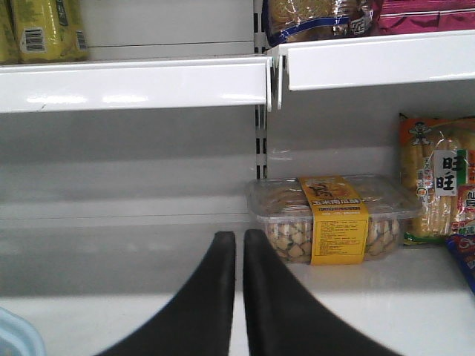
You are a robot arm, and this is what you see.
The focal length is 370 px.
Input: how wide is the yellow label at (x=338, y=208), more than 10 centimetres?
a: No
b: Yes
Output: a
